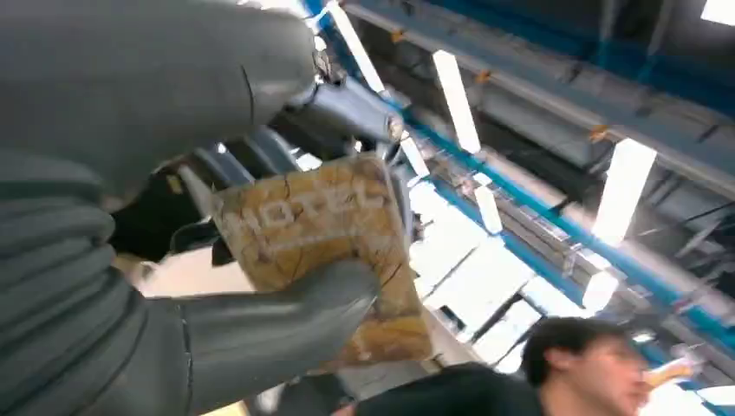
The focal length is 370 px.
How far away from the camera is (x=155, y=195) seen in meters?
0.634

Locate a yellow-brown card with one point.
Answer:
(325, 251)
